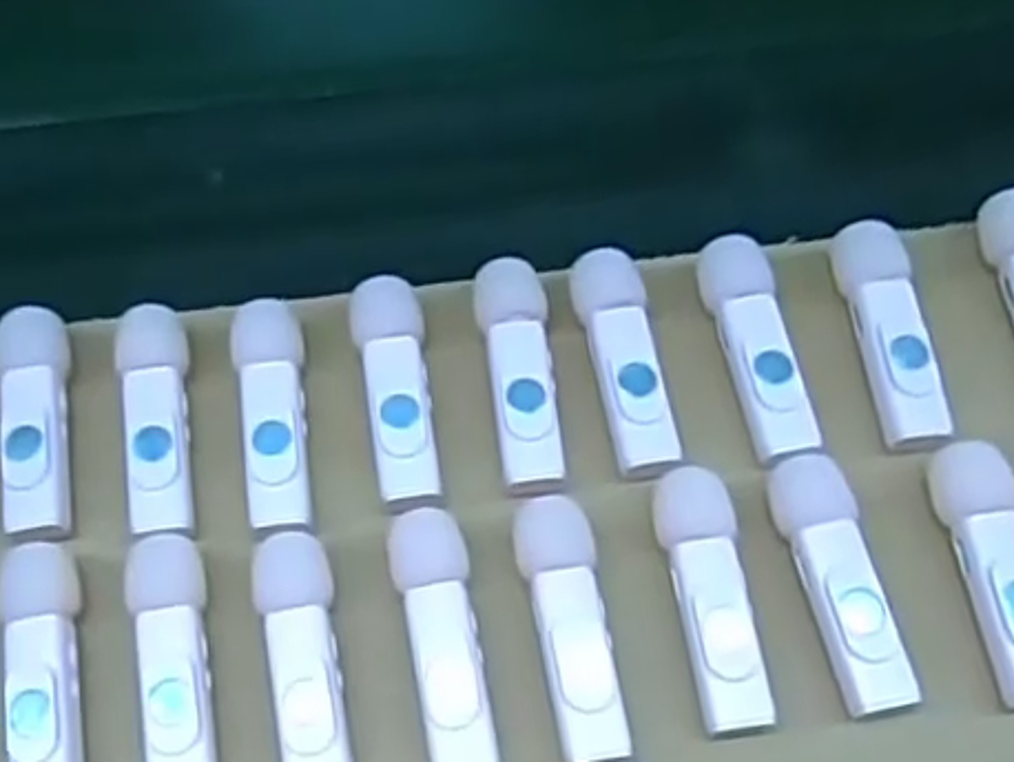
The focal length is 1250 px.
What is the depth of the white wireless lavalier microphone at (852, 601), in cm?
30.2
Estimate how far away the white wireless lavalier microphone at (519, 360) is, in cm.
32.9
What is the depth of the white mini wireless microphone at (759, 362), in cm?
33.1
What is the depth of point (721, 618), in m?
0.294
